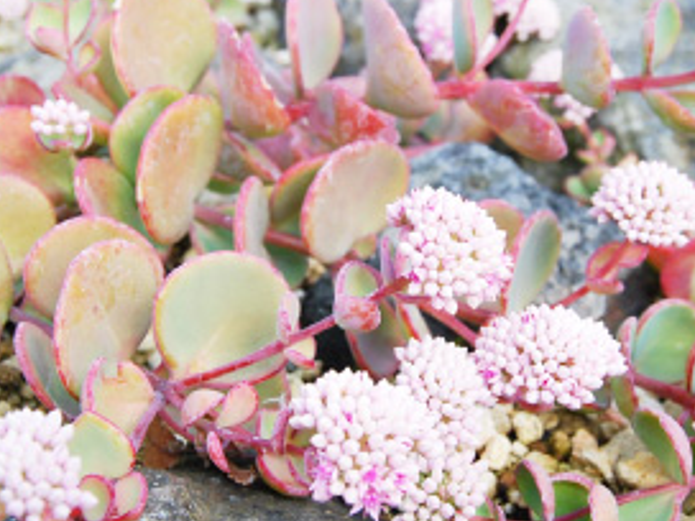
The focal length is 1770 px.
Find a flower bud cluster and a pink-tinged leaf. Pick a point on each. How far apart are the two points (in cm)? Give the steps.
Flower bud cluster: pixel (26, 489), depth ≈ 39.8 cm
Pink-tinged leaf: pixel (177, 164), depth ≈ 51.2 cm
Gap in the image plane ≈ 8.0 cm
Depth gap = 51.2 − 39.8 = 11.4 cm
Straight-line distance = √(gap in the image plane² + depth gap²) = √(8.0² + 11.4²) = 13.9 cm
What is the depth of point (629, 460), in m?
0.509
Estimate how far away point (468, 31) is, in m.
0.537
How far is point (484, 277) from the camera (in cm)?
44.8
